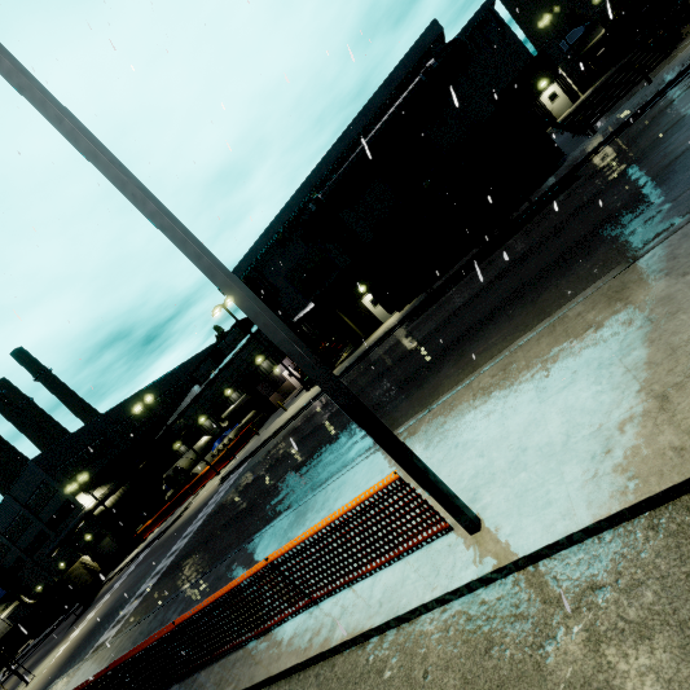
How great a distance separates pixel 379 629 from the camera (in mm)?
5148

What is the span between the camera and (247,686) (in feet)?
20.9

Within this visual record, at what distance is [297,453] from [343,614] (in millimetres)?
13613

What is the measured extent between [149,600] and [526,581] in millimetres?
20962

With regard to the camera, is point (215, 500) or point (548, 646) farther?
point (215, 500)

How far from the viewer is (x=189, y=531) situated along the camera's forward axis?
26.7 m

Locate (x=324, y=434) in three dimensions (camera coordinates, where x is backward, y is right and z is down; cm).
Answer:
(-1796, -87, 391)

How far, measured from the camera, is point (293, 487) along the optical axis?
589 inches

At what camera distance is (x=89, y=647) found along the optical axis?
2167 cm

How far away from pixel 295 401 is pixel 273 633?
31019 mm

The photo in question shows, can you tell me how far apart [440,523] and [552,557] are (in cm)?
162

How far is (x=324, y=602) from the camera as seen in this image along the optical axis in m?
6.55

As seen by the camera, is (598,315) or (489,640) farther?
(598,315)

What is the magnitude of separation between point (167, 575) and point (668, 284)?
23.5 m

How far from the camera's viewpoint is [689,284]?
5571 millimetres

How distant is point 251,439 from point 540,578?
41311 millimetres

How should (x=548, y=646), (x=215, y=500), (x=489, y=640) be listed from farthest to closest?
(x=215, y=500)
(x=489, y=640)
(x=548, y=646)

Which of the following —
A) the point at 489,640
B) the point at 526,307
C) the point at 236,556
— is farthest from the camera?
the point at 236,556

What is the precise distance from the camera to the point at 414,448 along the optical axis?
27.9ft

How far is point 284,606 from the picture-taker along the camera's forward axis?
274 inches

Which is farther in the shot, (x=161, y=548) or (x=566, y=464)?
(x=161, y=548)

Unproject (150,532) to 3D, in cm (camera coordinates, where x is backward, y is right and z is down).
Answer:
(-4697, -2169, 2114)

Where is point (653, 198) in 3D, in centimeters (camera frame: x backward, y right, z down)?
(-977, 745, -351)
